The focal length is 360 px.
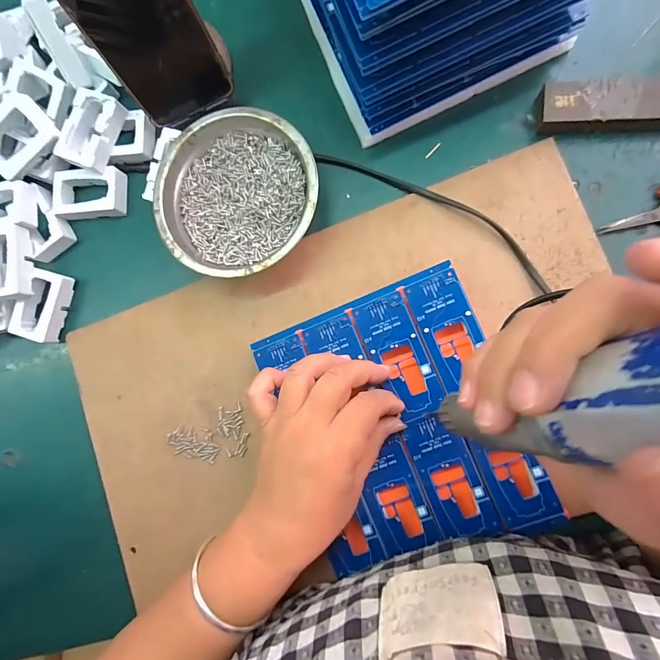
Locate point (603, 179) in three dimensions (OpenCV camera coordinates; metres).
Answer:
(0.200, -0.111, 0.265)

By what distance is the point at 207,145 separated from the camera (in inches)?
11.34

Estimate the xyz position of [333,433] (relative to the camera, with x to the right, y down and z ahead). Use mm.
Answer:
(2, 61, 214)

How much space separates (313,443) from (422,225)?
18.2 centimetres

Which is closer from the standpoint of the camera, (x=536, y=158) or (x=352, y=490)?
(x=352, y=490)

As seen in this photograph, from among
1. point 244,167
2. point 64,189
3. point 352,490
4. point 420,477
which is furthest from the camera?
point 64,189

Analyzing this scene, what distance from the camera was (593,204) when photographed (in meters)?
0.26

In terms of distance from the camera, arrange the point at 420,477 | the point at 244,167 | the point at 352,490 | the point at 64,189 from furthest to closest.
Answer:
the point at 64,189 → the point at 244,167 → the point at 420,477 → the point at 352,490

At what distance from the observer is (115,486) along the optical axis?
30.8 centimetres

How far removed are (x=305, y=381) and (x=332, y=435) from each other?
0.04 metres

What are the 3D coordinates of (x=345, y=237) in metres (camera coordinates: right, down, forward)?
(0.012, -0.074, 0.290)

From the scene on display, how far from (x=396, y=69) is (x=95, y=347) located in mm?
318

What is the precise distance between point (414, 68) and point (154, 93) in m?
0.56

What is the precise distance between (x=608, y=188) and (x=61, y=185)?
44.6 centimetres

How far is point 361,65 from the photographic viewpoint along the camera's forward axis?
0.23 metres

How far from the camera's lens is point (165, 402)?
0.30 metres

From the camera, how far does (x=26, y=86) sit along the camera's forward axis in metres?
0.30

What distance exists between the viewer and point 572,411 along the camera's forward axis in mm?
111

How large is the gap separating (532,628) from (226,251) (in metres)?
0.29

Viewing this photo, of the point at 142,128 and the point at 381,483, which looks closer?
the point at 381,483

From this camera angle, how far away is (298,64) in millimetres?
310

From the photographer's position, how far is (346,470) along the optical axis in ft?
0.69

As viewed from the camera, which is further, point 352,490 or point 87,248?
point 87,248
